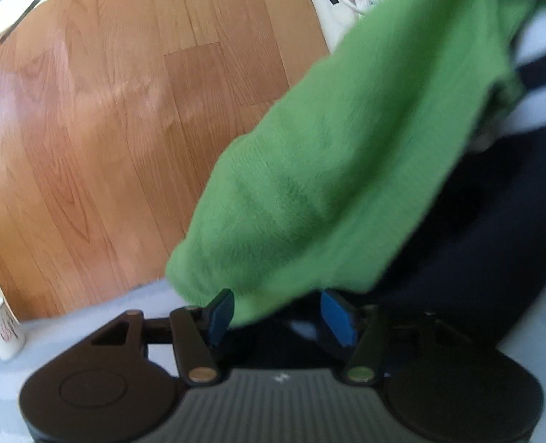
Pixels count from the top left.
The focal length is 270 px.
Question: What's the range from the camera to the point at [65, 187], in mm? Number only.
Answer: 326

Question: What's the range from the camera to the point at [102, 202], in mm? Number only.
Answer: 361

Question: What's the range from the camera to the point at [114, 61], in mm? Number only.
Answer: 296

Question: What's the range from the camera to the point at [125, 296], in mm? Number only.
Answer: 391

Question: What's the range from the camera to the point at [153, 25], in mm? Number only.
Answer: 299

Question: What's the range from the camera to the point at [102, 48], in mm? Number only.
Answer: 279

